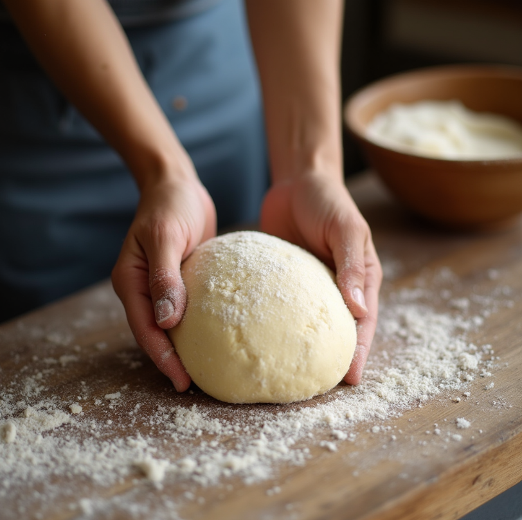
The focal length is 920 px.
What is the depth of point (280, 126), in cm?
94.5
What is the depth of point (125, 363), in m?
0.816
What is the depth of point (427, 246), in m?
1.019
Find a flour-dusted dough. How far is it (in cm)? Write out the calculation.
Position in the image: (262, 321)
Edge pixels: (184, 262), (339, 380)
Apparent size = √((339 − 184)² + (380 − 262)²) = 195 px
Physical size ≈ 16.0 cm
Depth = focal length × physical size ÷ apparent size = 920 × 16.0 ÷ 195 = 75.5 cm
